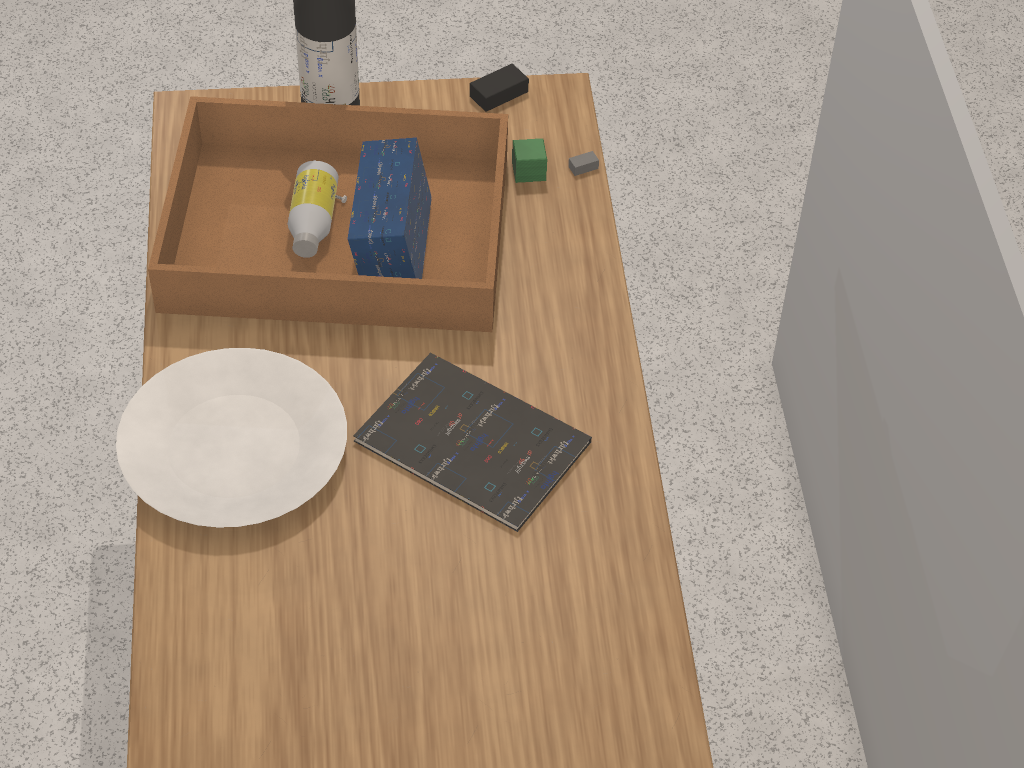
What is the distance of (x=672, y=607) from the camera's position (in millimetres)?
2024

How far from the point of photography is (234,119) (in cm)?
242.4

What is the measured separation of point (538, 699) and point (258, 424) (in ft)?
1.538

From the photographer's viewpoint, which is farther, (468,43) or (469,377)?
(468,43)

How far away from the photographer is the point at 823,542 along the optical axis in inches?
110.61

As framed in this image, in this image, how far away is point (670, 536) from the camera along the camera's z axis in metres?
2.083

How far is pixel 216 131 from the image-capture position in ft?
8.011

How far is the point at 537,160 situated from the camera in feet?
7.892

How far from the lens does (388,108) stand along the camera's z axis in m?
2.406

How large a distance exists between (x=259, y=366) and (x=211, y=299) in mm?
112

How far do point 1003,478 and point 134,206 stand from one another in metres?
1.779

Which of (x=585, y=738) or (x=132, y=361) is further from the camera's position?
(x=132, y=361)

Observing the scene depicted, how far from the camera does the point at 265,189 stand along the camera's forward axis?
94.88 inches

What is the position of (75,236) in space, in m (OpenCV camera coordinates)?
(-0.736, -0.249, 3.239)

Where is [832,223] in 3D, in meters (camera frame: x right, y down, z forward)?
(0.443, -0.222, 2.652)

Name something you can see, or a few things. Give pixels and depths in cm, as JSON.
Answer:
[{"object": "box", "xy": [390, 210], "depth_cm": 223.9}, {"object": "cube", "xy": [529, 160], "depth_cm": 240.4}]

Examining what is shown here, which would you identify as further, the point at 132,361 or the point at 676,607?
the point at 132,361

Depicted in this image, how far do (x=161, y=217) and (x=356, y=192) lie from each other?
23.3cm
